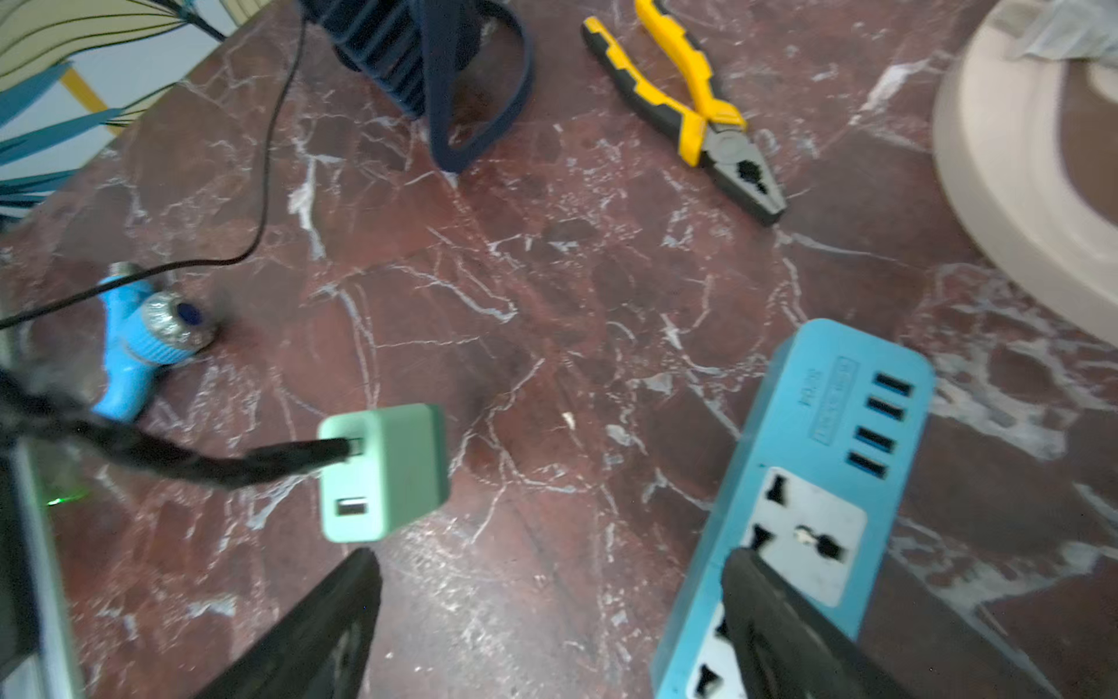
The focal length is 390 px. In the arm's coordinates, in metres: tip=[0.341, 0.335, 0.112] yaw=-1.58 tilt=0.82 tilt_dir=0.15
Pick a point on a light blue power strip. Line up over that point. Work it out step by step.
Light blue power strip: pixel (817, 484)
Spot straight below the gripper: (586, 533)
Gap right in the picture ≈ 0.091 m
Gap up in the picture ≈ 0.020 m
Picture right, in the arm's axes = (cos(yaw), sin(yaw)) = (cos(-1.58), sin(-1.58)) = (-0.009, -1.000)
Picture up, in the arm's axes = (-sin(yaw), cos(yaw)) = (1.000, -0.009)
Move = gap right × picture right + gap up × picture up = 0.091 × (-0.009, -1.000) + 0.020 × (1.000, -0.009) = (0.019, -0.091) m
Target = tip + move = (0.341, 0.335) + (0.019, -0.091) = (0.360, 0.244) m
Distance to move = √(0.019² + (-0.091)²) = 0.093 m
Lined up before the move (within 0.02 m)? 0.093 ≥ 0.02, so no
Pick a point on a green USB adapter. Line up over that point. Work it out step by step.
Green USB adapter: pixel (385, 472)
Spot straight below the gripper: (586, 533)
Gap right in the picture ≈ -0.066 m
Gap up in the picture ≈ 0.022 m
Picture right, in the arm's axes = (cos(yaw), sin(yaw)) = (cos(-1.58), sin(-1.58)) = (-0.009, -1.000)
Picture up, in the arm's axes = (-sin(yaw), cos(yaw)) = (1.000, -0.009)
Move = gap right × picture right + gap up × picture up = -0.066 × (-0.009, -1.000) + 0.022 × (1.000, -0.009) = (0.023, 0.066) m
Target = tip + move = (0.341, 0.335) + (0.023, 0.066) = (0.364, 0.401) m
Distance to move = √(0.023² + 0.066²) = 0.070 m
Lined up before the move (within 0.02 m)? 0.070 ≥ 0.02, so no
